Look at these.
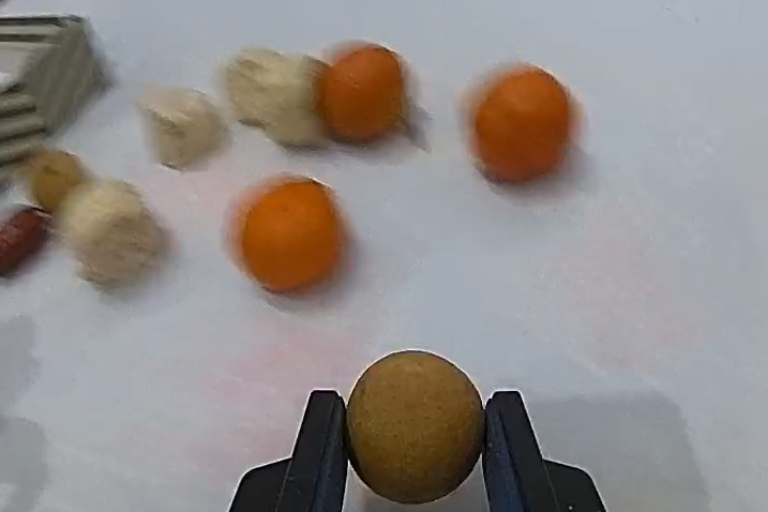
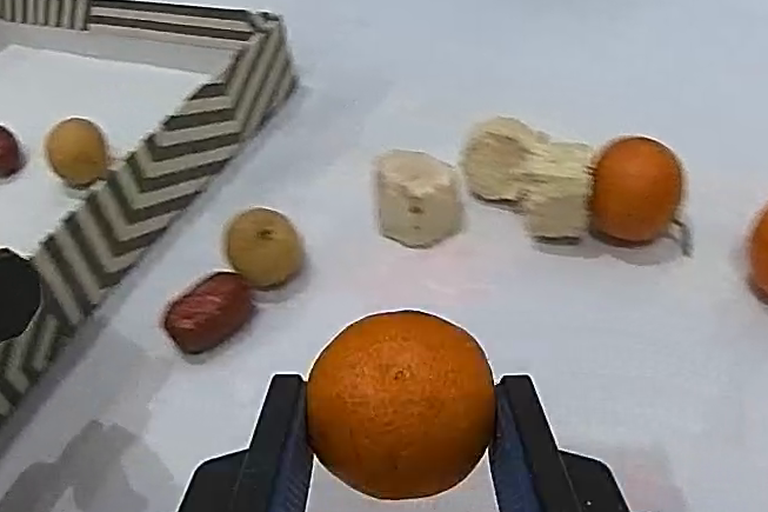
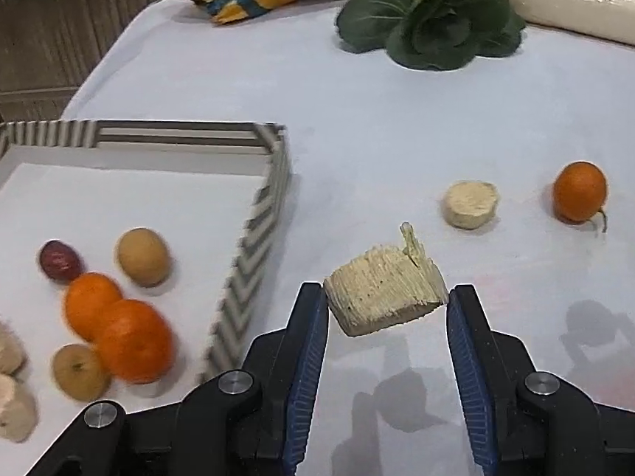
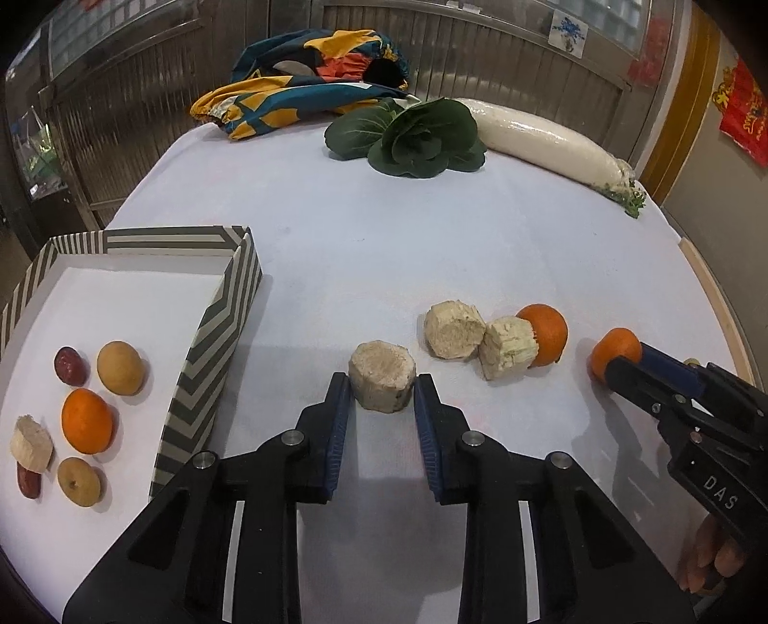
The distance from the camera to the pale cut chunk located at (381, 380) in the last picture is 111 mm.
